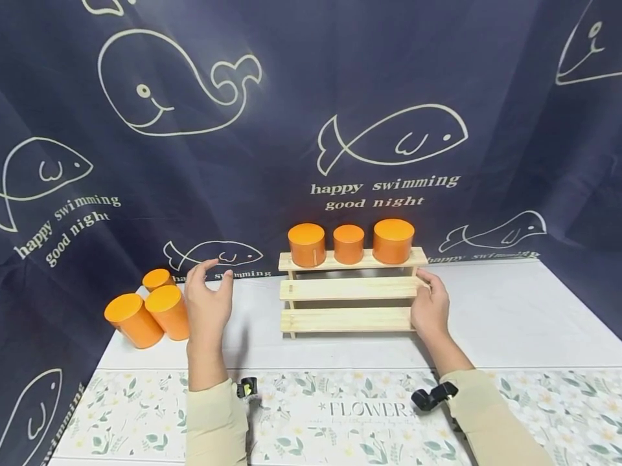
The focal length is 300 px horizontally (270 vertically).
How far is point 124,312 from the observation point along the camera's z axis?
562mm

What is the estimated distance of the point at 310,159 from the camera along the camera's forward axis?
50.4cm

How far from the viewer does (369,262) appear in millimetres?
634

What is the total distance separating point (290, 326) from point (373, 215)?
296mm

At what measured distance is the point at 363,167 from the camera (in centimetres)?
52.1

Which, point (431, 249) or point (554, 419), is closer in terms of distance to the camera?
point (554, 419)

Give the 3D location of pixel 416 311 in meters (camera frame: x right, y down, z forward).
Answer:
(0.186, 0.154, 0.559)

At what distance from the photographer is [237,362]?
592mm

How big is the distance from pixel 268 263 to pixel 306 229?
6.95 inches

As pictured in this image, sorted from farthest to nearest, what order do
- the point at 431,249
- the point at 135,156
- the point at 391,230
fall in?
the point at 431,249 → the point at 391,230 → the point at 135,156

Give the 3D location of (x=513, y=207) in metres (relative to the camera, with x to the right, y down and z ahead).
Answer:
(0.395, -0.055, 0.638)

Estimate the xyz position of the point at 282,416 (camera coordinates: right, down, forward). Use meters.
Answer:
(-0.049, 0.343, 0.510)

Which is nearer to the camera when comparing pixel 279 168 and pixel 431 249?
pixel 279 168

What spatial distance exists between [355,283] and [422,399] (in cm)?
24.6

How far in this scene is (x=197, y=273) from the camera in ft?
1.637

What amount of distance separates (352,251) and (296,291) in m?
0.148

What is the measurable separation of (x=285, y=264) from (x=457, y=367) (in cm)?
35.3

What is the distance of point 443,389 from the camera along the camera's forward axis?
1.550ft

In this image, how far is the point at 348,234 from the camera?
23.91 inches

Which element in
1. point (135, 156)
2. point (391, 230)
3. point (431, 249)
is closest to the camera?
point (135, 156)

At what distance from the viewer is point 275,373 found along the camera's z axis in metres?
0.570

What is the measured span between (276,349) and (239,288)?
0.210 meters
